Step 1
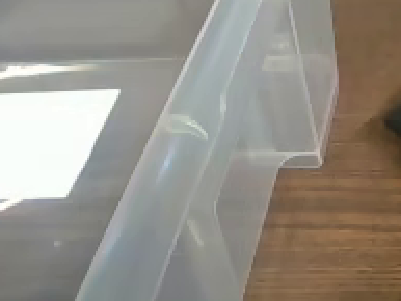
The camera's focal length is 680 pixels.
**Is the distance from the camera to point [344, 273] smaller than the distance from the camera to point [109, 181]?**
yep

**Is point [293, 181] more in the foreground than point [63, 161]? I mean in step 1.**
yep

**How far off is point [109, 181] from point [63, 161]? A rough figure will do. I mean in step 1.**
3 cm

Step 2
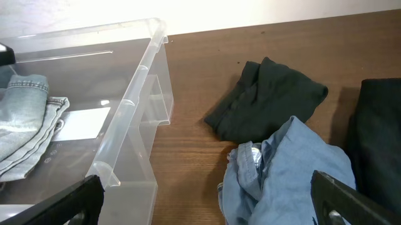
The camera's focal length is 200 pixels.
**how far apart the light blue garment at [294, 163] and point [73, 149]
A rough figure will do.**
31 cm

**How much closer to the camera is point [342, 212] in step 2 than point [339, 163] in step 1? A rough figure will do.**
23 cm

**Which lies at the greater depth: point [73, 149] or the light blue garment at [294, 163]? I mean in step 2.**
point [73, 149]

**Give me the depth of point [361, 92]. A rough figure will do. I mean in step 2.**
28 cm

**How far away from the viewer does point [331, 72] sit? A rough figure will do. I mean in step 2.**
37 cm

